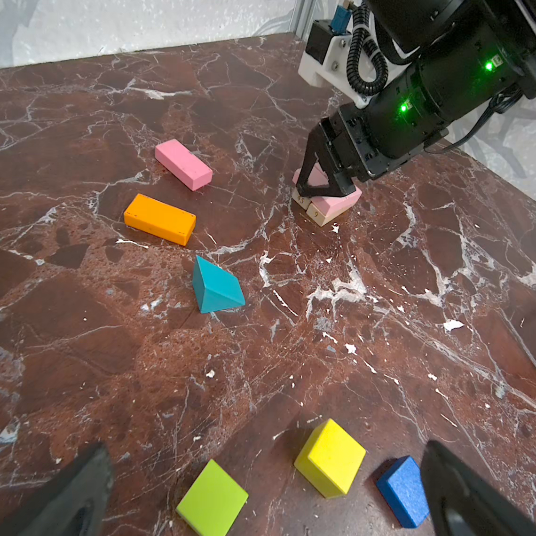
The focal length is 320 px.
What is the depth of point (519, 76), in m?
0.214
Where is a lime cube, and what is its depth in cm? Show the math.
Location: (212, 502)
Opposite edges: (190, 487), (235, 520)
Span in the image = √((235 - 190)² + (520 - 487)²) = 56 px
True span ≈ 3.1 cm
Distance from the camera = focal length × true span / span in the image = 320 × 3.1 / 56 = 17.7 cm
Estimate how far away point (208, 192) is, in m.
0.349
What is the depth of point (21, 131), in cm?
32.3
